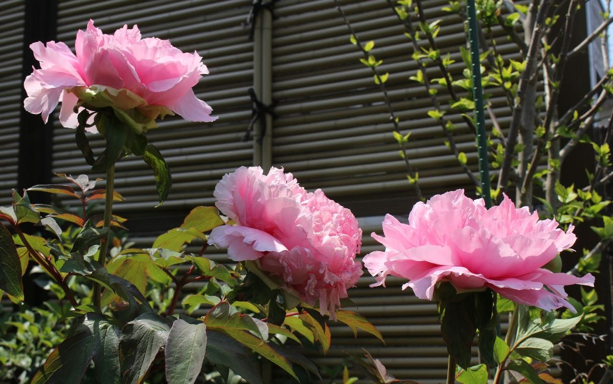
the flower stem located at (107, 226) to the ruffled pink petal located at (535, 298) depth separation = 102 mm
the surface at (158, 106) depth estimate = 742 mm
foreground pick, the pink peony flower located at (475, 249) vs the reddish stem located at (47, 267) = The pink peony flower
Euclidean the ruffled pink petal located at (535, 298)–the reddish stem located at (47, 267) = 411 mm
